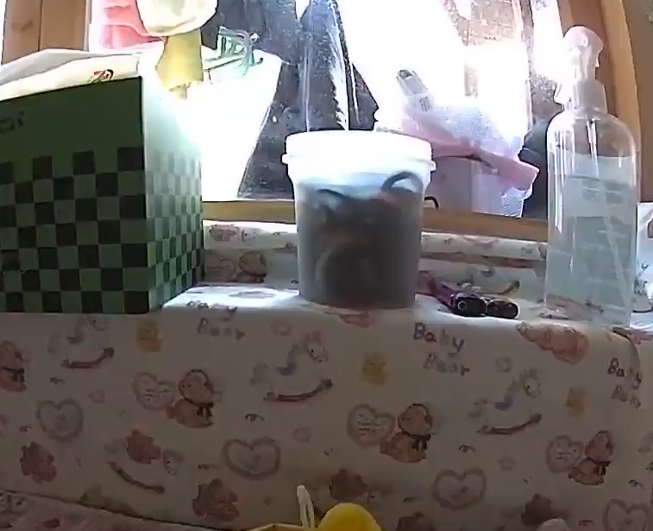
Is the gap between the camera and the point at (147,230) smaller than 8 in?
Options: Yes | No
No
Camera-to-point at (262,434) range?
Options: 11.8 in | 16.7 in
11.8 in
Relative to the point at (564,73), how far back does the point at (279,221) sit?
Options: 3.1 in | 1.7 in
3.1 in
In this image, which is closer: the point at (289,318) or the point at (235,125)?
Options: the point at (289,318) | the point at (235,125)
the point at (289,318)
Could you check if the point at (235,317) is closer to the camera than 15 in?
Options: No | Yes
Yes
